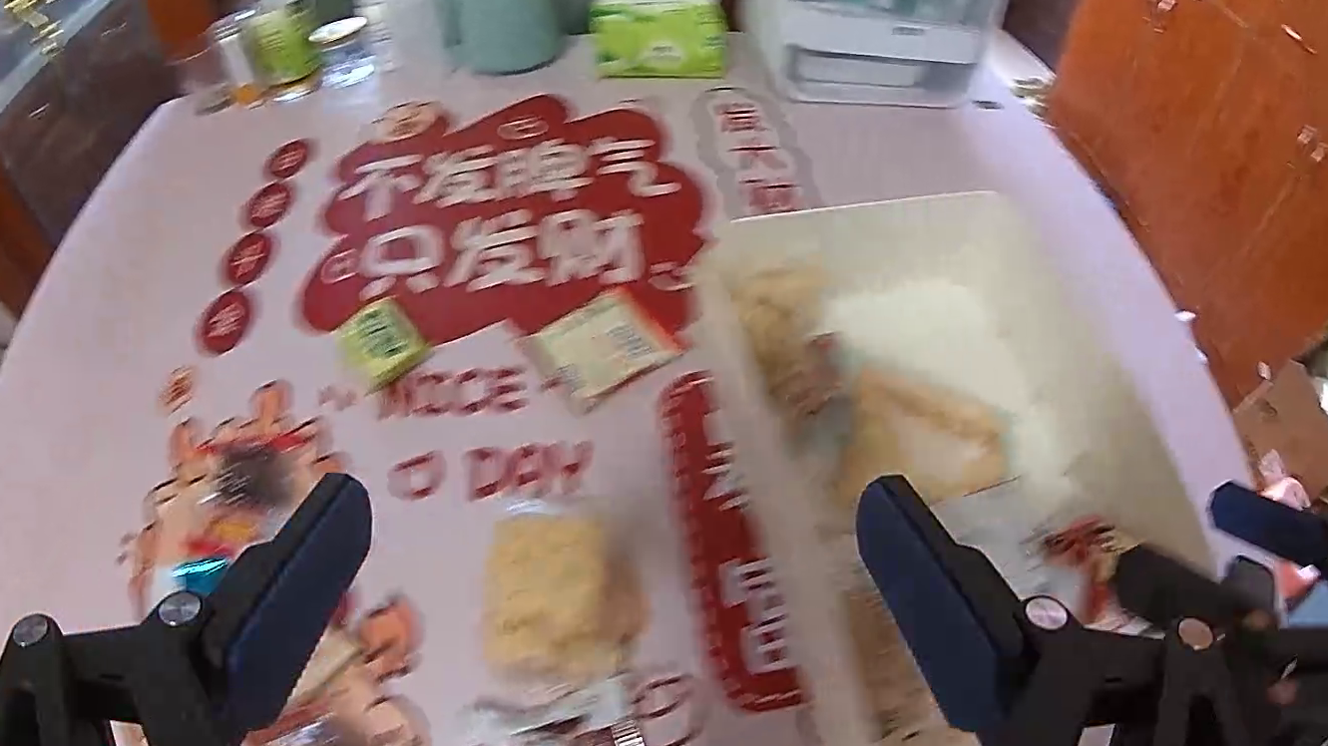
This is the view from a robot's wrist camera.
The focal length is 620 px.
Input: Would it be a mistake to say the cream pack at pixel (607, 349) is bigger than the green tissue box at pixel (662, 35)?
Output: yes
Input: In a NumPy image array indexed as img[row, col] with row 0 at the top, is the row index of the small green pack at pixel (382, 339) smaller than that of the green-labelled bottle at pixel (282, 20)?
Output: no
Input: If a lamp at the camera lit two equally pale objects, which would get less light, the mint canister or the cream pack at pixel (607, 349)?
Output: the mint canister
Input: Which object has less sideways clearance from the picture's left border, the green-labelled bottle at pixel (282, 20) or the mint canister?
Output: the green-labelled bottle
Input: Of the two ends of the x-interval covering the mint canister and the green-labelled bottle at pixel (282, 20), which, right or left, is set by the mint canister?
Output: right
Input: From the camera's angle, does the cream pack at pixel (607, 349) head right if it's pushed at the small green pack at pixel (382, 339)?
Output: no
